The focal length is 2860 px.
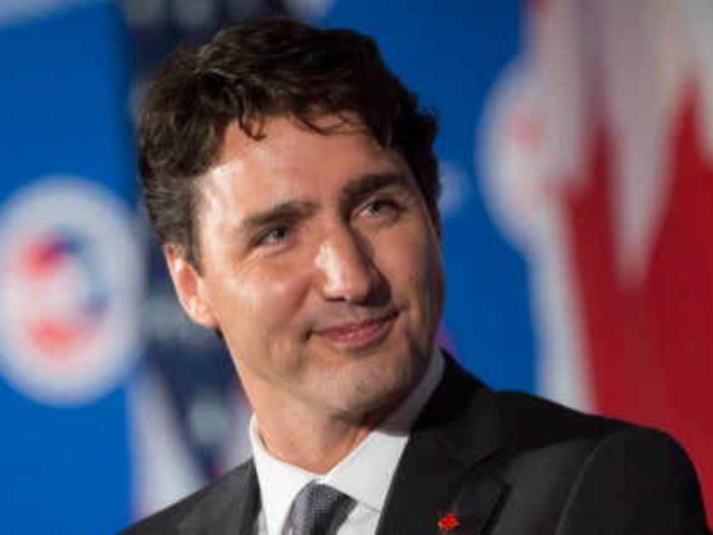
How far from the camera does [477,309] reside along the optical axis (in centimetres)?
708

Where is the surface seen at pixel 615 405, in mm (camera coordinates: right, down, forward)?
(618, 328, 6826)

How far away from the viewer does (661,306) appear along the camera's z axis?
674 centimetres

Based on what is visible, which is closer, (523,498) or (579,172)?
(523,498)

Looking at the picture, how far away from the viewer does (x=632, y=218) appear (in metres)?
6.85

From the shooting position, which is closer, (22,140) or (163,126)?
(163,126)

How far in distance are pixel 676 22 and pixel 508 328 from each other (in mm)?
857

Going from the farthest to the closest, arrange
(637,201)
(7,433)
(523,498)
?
(7,433)
(637,201)
(523,498)

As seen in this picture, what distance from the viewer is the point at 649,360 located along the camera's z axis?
6768 mm

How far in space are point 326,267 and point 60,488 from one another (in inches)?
155

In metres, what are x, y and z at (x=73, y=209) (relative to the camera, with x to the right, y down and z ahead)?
(-0.80, -0.16, 8.02)

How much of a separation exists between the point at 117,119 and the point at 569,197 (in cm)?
167

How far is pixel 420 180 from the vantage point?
463 centimetres

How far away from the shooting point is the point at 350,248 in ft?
13.7

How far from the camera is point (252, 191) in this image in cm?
433

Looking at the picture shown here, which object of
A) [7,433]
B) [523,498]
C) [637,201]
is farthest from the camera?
[7,433]

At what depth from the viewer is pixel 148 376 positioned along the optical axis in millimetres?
7679

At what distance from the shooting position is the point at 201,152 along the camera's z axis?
4541mm

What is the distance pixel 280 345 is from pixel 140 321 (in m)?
3.38

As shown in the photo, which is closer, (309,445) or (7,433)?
(309,445)

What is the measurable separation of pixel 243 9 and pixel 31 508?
5.19ft

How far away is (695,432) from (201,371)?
154 cm

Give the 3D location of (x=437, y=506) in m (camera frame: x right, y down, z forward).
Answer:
(0.12, 0.35, 4.18)
